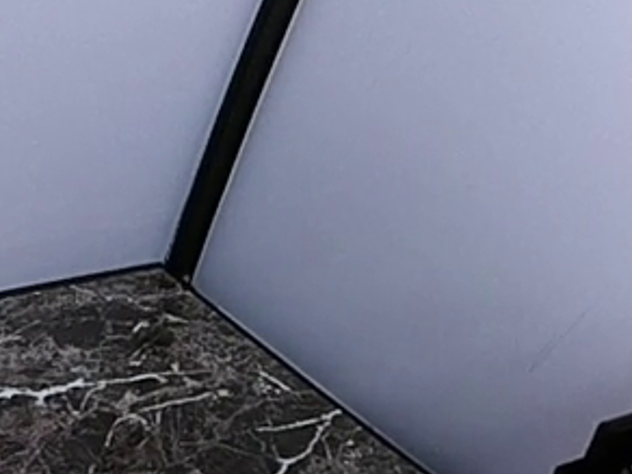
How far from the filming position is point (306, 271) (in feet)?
2.90

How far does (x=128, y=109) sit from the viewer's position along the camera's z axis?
31.18 inches

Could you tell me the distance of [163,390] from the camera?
27.03 inches

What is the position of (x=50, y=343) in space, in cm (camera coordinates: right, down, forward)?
(-25.9, 9.7, 68.7)

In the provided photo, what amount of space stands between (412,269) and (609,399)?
0.25 m

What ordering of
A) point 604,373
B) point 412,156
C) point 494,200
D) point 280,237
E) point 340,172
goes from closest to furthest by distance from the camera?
point 604,373 → point 494,200 → point 412,156 → point 340,172 → point 280,237

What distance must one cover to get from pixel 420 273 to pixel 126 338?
0.32 metres

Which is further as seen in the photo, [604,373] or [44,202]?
[44,202]

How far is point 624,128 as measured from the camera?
654mm

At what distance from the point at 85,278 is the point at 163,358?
0.517 feet

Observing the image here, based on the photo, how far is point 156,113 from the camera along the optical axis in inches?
32.59

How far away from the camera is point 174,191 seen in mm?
919

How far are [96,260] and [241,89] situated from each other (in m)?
0.27

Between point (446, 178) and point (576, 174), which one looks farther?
point (446, 178)

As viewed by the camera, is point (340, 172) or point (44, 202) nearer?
point (44, 202)

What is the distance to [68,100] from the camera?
0.72 meters

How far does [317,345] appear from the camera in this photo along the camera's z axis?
2.900 ft

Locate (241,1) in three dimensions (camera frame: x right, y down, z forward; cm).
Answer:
(-8.9, -27.5, 83.6)

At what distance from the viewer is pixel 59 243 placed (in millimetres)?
799

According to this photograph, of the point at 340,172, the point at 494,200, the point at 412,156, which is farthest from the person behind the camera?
the point at 340,172

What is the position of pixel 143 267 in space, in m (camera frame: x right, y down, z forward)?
(-0.220, 0.036, 0.935)

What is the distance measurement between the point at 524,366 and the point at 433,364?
0.11 m

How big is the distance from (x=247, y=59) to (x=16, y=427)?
0.51 meters
